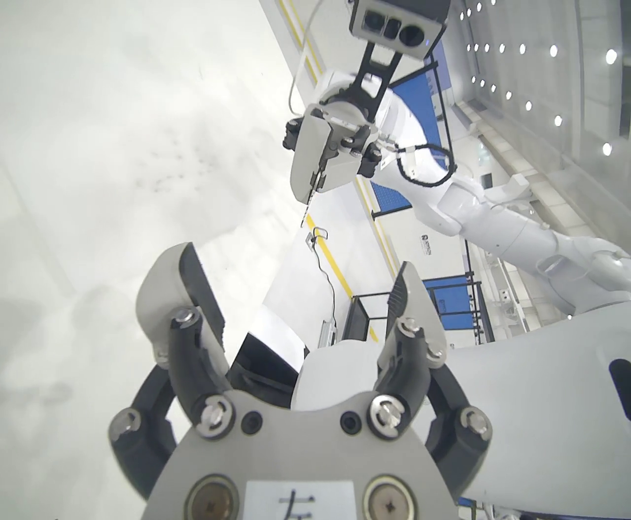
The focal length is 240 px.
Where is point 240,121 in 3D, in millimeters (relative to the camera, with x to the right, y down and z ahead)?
(-108, -227, 377)

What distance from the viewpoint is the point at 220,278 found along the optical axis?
12.15 inches

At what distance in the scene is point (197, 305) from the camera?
3.47 inches

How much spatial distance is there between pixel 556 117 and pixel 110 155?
6.08 m

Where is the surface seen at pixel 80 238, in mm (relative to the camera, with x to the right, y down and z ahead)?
(-185, -19, 184)

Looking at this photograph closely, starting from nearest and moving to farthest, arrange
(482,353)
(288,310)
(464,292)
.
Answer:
(482,353) < (288,310) < (464,292)

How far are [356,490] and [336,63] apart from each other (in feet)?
10.35

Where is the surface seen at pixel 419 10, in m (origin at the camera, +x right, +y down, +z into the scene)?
(0.076, -0.168, 0.144)

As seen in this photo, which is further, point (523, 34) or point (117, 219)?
point (523, 34)

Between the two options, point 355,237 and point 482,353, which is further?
point 355,237

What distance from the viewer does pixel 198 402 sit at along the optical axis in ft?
0.21

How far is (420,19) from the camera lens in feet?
0.48

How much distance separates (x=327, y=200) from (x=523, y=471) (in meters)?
2.34

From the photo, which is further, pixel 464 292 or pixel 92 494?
pixel 464 292

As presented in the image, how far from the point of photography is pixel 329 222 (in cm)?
237.7

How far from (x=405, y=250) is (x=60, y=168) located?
4.27 m

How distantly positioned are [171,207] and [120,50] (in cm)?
16.8

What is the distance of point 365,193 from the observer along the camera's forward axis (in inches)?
134.96

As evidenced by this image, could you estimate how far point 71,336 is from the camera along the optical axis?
0.17 m

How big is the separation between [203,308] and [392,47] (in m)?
0.23

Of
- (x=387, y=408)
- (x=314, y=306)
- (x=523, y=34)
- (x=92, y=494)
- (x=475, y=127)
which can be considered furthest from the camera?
(x=475, y=127)

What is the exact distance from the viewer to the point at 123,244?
212mm

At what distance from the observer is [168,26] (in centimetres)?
27.4
